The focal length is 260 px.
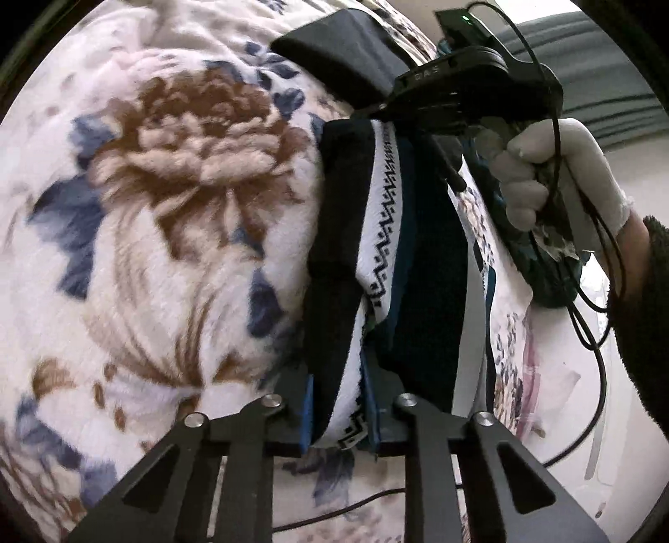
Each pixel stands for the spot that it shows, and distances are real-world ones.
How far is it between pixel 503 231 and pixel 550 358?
0.48m

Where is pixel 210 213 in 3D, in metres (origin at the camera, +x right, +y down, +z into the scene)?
(-0.064, -0.035, 0.116)

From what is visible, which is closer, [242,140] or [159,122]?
[159,122]

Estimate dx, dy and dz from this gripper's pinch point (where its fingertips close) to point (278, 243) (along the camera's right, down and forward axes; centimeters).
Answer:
(-3.3, -5.7, 1.1)

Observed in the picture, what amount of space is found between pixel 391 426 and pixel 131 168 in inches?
6.19

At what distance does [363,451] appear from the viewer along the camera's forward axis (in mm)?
155

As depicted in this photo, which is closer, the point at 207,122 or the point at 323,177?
the point at 207,122

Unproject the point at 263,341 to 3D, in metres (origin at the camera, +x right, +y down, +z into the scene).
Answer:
(-0.038, 0.029, 0.125)

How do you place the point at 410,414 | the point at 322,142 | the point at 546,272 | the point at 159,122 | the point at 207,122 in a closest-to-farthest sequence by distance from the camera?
the point at 410,414
the point at 159,122
the point at 207,122
the point at 322,142
the point at 546,272

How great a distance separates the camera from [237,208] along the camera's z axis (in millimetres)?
127

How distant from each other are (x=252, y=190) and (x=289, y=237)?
3.6cm

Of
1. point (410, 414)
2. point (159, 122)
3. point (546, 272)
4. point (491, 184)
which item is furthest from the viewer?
point (546, 272)

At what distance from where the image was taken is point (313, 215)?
0.16m

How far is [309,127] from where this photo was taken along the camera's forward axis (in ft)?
0.58

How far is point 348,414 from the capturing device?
0.10 metres

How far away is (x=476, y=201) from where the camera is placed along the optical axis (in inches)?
16.71

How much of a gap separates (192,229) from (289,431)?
9.9 cm

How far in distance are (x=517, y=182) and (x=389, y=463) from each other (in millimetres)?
219

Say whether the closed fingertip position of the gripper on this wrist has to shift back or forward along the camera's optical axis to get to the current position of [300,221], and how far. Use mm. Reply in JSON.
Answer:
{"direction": "forward", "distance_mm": 25}

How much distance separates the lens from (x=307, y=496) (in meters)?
0.12

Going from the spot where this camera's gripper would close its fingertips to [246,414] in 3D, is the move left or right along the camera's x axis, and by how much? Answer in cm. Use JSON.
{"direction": "left", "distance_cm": 2.9}

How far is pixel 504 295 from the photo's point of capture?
1.528 feet

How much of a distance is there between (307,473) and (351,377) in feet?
0.28

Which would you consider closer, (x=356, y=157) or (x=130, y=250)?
(x=130, y=250)

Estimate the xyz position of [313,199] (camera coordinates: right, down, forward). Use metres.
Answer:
(-0.016, -0.057, 0.166)

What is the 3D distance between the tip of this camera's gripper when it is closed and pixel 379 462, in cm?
11.3

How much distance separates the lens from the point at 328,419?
92 mm
